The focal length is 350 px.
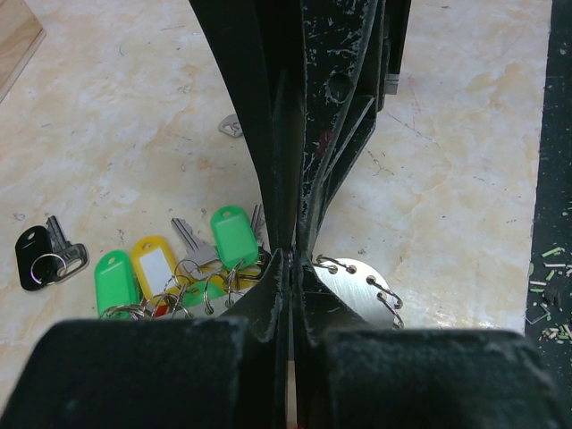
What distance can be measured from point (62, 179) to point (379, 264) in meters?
0.229

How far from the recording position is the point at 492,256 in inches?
7.40

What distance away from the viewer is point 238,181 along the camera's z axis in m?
0.233

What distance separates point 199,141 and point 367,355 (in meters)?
0.246

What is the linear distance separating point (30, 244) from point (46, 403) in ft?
0.781

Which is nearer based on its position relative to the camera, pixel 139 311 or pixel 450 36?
pixel 139 311

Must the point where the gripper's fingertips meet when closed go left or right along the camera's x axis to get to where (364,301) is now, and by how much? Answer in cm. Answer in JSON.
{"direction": "right", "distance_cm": 3.6}

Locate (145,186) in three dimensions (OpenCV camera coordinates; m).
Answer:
(-0.100, -0.020, 0.240)

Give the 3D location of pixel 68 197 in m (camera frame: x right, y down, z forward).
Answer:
(-0.155, -0.013, 0.242)

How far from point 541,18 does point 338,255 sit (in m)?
0.283

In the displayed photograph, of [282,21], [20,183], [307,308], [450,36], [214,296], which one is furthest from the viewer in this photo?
[450,36]

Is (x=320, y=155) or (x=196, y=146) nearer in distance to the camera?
(x=320, y=155)

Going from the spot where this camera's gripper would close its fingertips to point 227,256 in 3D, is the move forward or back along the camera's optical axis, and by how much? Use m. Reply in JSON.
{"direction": "forward", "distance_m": 0.046}

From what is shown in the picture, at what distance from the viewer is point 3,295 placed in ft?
0.675

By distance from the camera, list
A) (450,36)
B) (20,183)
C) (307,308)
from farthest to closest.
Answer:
(450,36) > (20,183) > (307,308)

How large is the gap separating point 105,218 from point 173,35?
8.24 inches

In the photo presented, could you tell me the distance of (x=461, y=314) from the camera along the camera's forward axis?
174 millimetres

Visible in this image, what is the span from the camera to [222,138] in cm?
25.6

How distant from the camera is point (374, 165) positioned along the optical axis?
0.229 m

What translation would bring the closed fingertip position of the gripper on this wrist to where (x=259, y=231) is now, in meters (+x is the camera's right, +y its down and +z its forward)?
(-0.020, -0.010, 0.061)

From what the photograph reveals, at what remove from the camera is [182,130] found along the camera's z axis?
265mm

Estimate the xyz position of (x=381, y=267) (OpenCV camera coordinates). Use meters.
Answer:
(0.050, 0.029, 0.191)

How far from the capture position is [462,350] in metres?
0.032

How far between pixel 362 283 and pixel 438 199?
7.3cm

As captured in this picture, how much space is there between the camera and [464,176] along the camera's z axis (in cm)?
21.8

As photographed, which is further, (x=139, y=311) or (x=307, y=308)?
(x=139, y=311)

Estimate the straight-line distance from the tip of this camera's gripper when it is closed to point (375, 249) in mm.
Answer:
67
